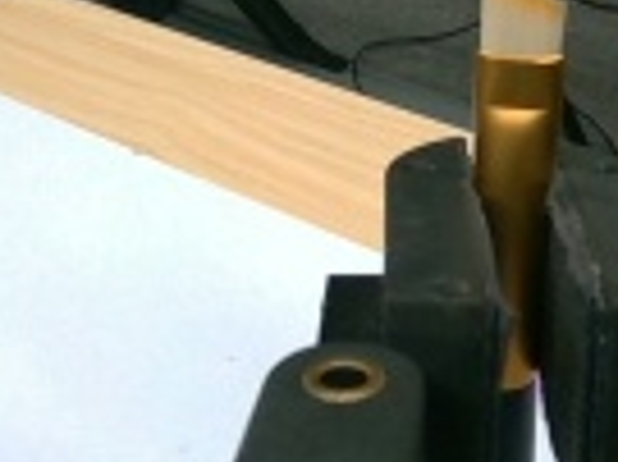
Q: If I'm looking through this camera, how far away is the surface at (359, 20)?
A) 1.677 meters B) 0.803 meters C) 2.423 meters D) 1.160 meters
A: A
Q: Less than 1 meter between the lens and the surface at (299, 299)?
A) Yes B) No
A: A
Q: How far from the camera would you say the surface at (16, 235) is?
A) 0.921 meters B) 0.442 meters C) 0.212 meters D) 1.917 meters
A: B
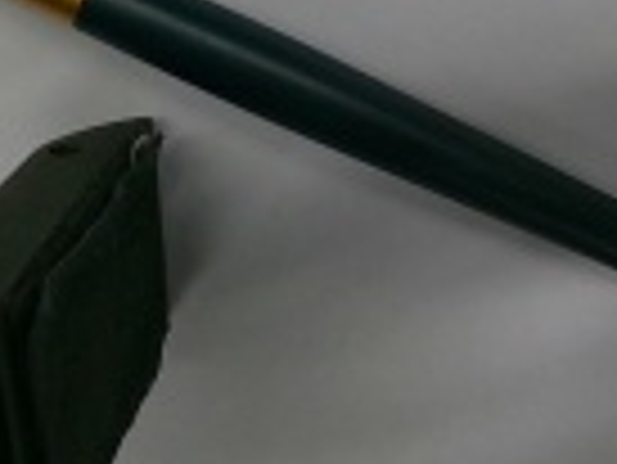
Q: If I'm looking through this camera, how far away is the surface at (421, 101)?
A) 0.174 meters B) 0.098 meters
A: B
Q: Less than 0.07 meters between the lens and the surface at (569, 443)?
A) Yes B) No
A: B
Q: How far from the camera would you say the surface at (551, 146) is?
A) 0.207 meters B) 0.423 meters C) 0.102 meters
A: C
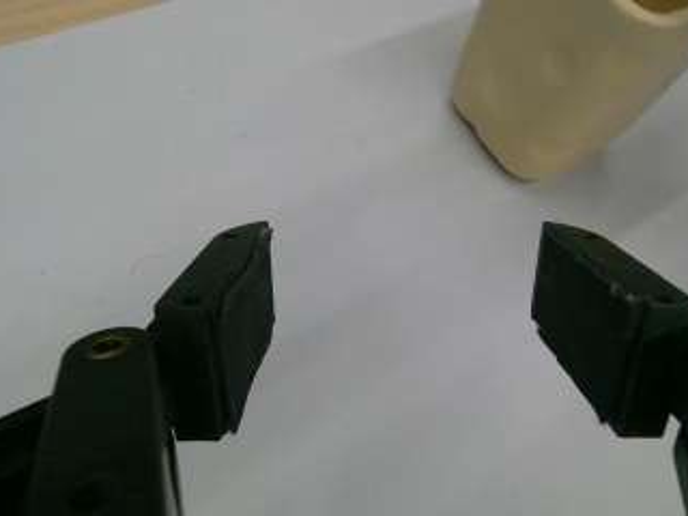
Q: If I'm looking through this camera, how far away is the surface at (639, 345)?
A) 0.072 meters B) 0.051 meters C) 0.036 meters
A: A
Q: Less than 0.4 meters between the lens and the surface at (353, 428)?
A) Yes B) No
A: A
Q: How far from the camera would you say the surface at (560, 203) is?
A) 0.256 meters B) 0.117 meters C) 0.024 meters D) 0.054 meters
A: A
